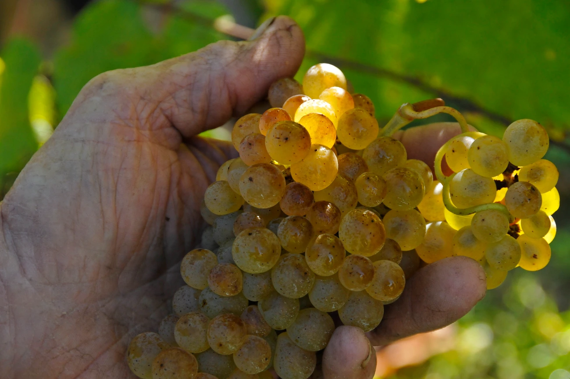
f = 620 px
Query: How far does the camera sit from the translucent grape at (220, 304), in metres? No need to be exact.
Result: ~0.17 m
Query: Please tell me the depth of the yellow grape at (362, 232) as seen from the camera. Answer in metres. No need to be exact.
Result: ~0.16 m
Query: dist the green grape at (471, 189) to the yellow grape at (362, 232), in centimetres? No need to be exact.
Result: ~3 cm
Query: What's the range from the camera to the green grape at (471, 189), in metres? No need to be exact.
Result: ~0.17 m
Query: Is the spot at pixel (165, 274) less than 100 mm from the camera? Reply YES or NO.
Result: NO
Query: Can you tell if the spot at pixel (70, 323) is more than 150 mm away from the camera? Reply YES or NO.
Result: YES
